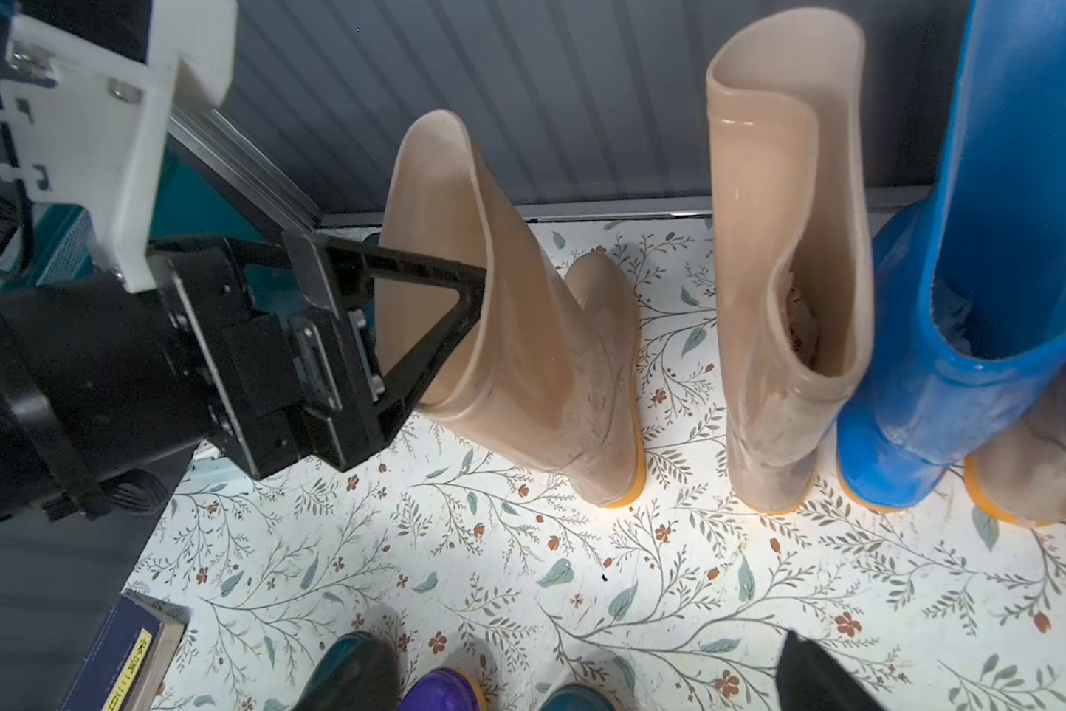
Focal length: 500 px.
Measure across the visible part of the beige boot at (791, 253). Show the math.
Physical span ≈ 27.4 cm
Edges: (783, 12), (800, 502)
Span in the image = √((800 - 783)² + (502 - 12)²) = 490 px
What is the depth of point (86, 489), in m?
0.14
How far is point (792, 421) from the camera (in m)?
0.18
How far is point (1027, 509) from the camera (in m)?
0.29
